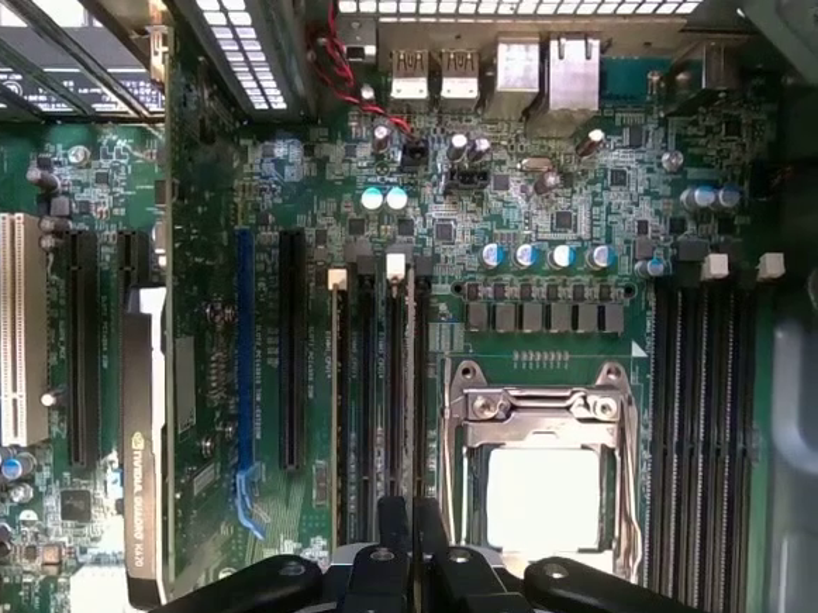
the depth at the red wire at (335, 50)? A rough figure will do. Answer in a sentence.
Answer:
It's 7in away.
